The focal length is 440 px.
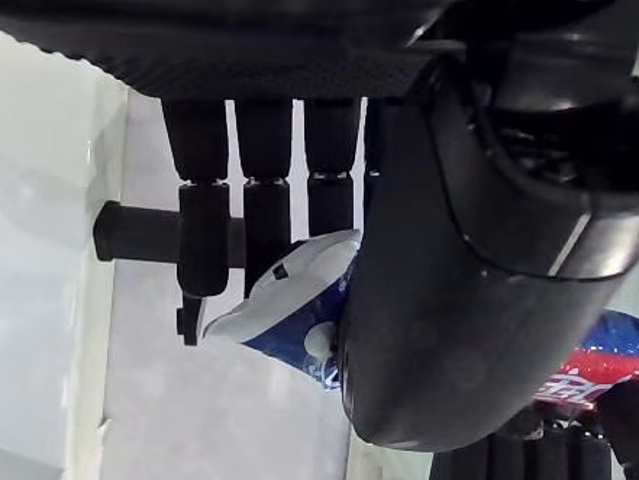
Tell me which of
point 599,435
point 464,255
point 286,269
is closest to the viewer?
point 464,255

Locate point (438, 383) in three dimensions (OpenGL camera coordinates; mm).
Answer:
(17, -21, -63)

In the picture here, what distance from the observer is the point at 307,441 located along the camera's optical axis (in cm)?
56.5

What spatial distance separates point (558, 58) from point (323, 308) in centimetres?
10.1

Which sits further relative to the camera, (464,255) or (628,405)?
(628,405)

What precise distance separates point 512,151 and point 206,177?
0.424ft

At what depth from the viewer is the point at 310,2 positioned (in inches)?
1.85

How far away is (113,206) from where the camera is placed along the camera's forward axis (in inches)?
18.55

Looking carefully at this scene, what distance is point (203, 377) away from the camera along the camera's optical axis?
1.794ft

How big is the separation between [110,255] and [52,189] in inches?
3.39

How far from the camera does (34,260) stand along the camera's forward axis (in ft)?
1.34

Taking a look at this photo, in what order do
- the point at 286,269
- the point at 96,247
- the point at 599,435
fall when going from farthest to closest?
the point at 96,247, the point at 599,435, the point at 286,269

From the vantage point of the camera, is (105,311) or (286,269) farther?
(105,311)

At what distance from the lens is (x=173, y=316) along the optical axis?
539 mm

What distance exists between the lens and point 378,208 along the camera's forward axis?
0.06m

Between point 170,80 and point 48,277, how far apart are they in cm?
40.4

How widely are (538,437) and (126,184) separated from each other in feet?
1.59

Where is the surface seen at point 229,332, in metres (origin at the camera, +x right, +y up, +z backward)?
(-0.029, -0.030, -0.143)

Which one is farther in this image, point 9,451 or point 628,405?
point 9,451

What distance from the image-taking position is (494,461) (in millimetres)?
193

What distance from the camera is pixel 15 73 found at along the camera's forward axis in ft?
1.28

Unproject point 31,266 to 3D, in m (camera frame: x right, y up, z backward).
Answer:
(-0.259, -0.024, -0.406)

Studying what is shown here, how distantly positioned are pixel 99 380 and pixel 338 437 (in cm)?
29.4
